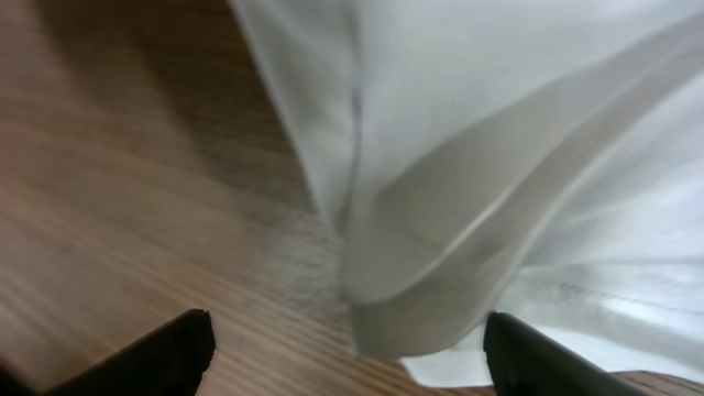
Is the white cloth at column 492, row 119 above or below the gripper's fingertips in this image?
above
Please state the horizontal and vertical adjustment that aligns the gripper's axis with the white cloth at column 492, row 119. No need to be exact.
right 4 centimeters, up 5 centimeters
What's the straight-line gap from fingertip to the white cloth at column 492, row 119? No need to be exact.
7 centimeters
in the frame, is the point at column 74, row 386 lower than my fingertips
yes
